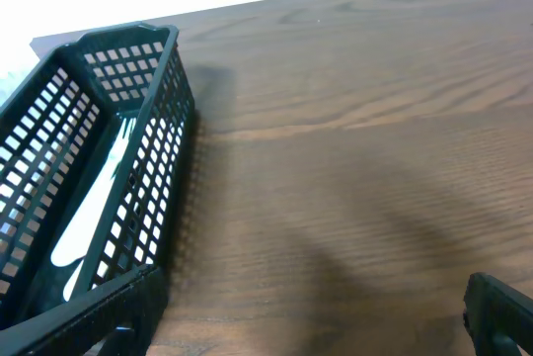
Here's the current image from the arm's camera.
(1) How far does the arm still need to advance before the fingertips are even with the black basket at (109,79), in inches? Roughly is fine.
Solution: 11 in.
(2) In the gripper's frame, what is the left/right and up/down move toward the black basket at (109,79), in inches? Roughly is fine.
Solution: It's 9 in to the left and 1 in up.
